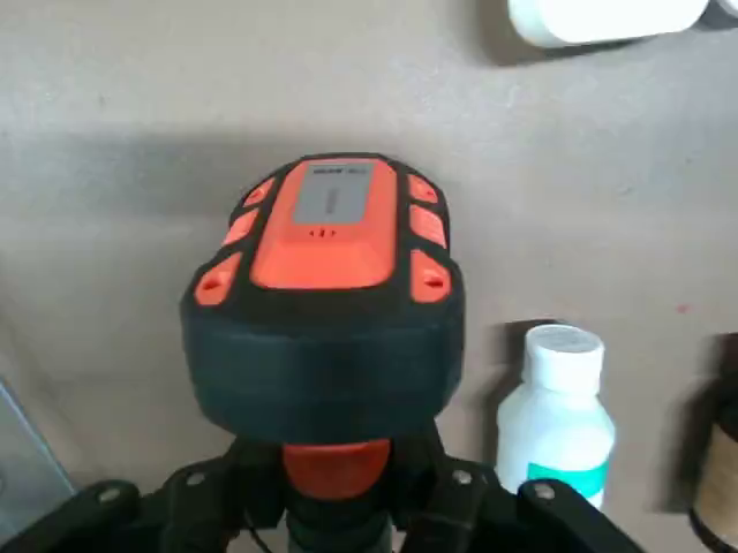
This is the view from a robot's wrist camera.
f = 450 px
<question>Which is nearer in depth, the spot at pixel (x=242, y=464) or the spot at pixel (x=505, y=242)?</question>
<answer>spot at pixel (x=242, y=464)</answer>
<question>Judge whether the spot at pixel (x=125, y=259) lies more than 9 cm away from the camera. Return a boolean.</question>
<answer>True</answer>
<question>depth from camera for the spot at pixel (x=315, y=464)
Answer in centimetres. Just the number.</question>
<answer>10.7</answer>
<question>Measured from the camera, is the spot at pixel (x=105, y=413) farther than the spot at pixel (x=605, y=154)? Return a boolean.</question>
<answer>True</answer>
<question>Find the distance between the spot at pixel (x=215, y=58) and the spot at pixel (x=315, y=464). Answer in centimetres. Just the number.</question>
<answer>14.1</answer>
